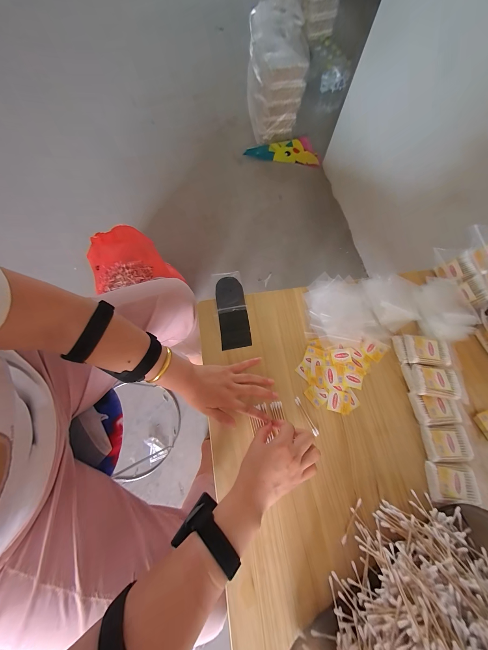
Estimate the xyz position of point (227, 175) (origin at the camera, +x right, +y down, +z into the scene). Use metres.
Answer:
(-0.094, -0.860, 1.283)

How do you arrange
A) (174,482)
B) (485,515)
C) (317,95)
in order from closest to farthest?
(485,515) → (174,482) → (317,95)

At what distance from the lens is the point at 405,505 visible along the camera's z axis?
37.0 cm

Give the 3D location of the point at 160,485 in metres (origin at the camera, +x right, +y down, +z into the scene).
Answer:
(-0.303, 0.583, 0.808)

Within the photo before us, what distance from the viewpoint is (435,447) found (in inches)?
15.29

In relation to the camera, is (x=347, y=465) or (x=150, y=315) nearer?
(x=347, y=465)

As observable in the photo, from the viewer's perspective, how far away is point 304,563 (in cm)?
34.4

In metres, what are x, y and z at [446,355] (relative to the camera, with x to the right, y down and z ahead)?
(0.389, 0.060, 0.429)

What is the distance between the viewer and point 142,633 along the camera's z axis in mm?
195

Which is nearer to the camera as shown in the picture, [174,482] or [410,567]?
[410,567]

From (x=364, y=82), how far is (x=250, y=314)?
131.3cm

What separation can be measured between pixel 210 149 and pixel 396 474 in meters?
1.901

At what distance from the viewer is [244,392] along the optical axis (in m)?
0.407

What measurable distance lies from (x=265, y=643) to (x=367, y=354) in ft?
1.554

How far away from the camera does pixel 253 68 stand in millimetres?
1193

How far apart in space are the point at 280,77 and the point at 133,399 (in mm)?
1646

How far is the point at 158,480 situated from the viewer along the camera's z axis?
2.660 ft

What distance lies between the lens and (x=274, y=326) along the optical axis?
466 mm

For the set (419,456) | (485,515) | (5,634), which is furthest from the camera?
(419,456)

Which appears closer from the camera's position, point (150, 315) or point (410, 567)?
point (410, 567)

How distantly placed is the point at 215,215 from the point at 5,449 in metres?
1.317

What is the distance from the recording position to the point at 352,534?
1.176 ft

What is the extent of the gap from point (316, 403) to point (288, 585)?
0.885 ft
